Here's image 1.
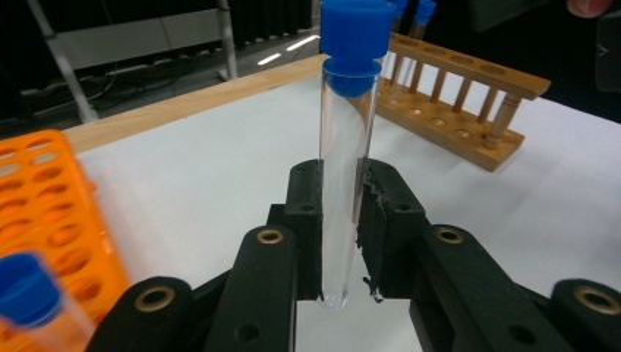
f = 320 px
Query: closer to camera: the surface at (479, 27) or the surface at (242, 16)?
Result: the surface at (479, 27)
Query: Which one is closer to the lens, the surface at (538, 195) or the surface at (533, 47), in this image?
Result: the surface at (538, 195)
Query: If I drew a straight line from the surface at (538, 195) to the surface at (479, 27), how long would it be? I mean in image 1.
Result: about 18.6cm
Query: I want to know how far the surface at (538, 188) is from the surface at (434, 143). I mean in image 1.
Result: about 10.5cm
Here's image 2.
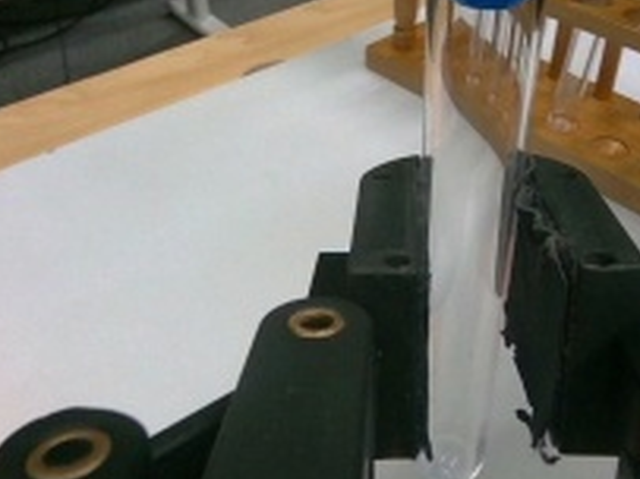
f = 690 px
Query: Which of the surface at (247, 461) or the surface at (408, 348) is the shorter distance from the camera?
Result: the surface at (247, 461)
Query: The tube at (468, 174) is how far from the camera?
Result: about 7.6cm
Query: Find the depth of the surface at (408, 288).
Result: about 7.8cm
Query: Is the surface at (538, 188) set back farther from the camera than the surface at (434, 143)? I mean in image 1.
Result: nope
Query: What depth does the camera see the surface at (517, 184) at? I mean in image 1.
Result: about 30.0cm
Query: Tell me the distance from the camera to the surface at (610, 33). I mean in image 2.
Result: about 28.0cm
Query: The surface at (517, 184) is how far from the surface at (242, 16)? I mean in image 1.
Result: about 226.1cm
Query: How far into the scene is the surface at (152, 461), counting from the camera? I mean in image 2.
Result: about 6.3cm
